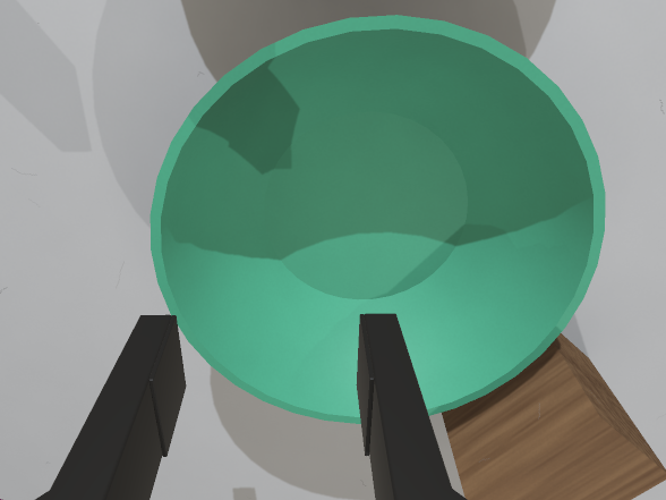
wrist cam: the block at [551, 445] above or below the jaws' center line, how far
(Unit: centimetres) Down 3.4 centimeters
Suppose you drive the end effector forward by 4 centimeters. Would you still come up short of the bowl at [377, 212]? Yes
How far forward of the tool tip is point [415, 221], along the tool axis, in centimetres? 5.2 centimeters
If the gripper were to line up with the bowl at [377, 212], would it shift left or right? Right
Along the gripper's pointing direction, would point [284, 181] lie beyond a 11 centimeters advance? No
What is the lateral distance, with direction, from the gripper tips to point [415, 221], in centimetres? Right 4.7 centimeters
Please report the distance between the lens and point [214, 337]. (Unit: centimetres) 17.8 centimeters
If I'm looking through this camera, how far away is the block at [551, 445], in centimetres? 16.3 centimeters
